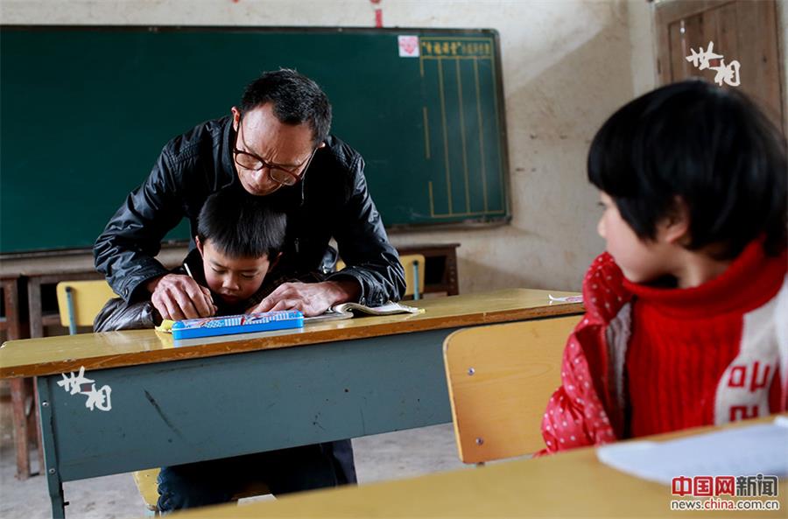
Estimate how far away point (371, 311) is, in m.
1.893
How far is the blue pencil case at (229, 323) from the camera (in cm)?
169.3
